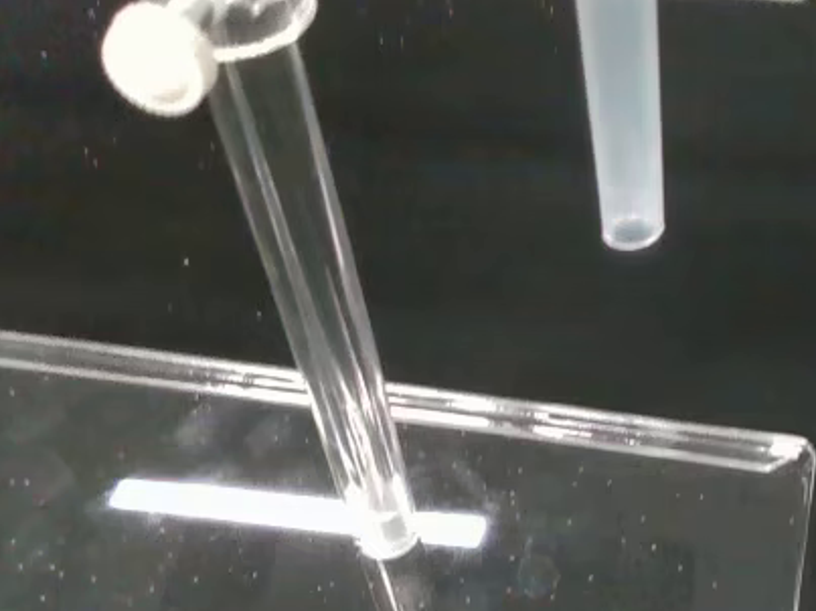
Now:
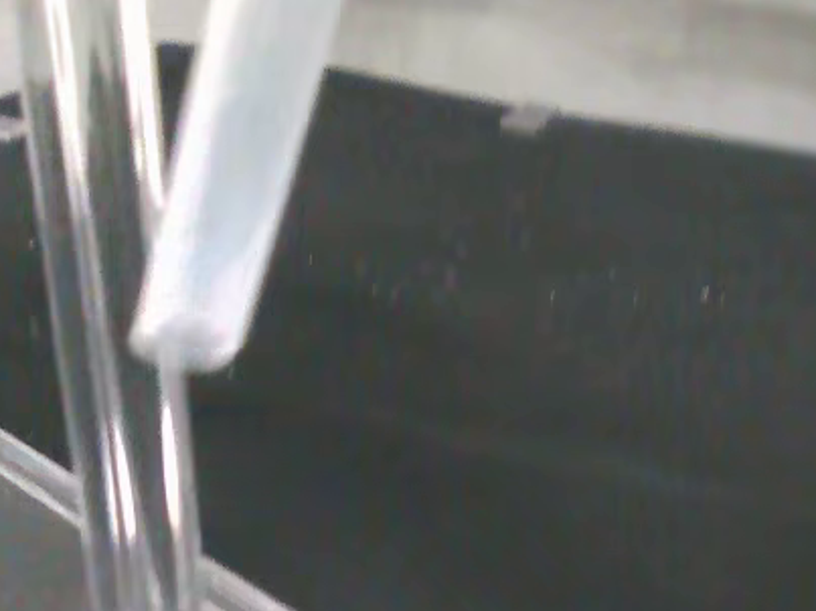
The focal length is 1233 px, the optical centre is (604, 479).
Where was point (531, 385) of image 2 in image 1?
[566, 158]
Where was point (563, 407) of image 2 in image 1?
hidden
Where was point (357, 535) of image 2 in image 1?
[465, 359]
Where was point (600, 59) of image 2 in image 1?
out of view
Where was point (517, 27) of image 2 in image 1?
out of view
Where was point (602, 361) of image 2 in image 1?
hidden
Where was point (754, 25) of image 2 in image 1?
out of view
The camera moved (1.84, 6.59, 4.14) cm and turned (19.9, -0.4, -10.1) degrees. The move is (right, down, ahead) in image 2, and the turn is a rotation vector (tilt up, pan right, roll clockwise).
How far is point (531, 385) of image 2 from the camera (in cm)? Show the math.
Same point in image 1: (566, 158)
Lens distortion: small
Corrected for the turn = (566, 158) rotated by (-19.9, 0.4, 10.1) degrees = (594, 591)
Disparity in y = 591 - 385 = 206 px
Pixels from centre = 591 - 479 = 112 px
Depth = (focal length * move down - pixels from centre * move ahead) / disparity = (1233 * 6.59 - 112 * 4.14) / 206 = (8125.47 - 463.68) / 206 = 7661.79 / 206 = 37.2 cm
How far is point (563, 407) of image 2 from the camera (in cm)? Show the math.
Same point in image 1: hidden, so can't triangulate
Depth ≈ 36.1 cm
